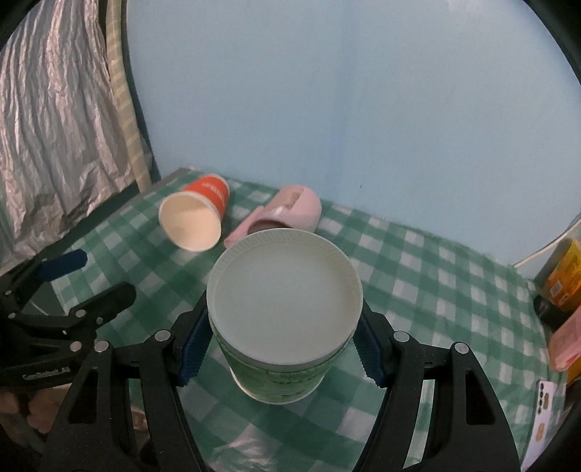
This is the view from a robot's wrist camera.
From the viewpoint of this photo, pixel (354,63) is 9.2 in away.
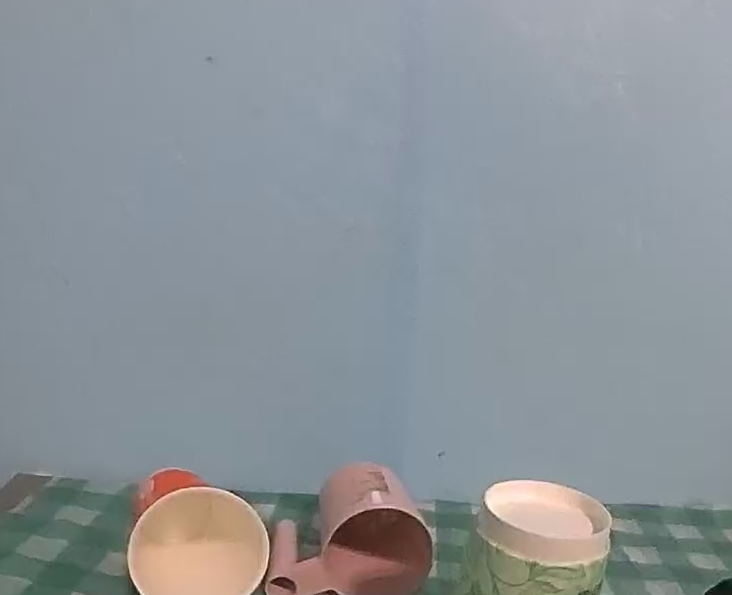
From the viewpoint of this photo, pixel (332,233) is 20.8 in away.
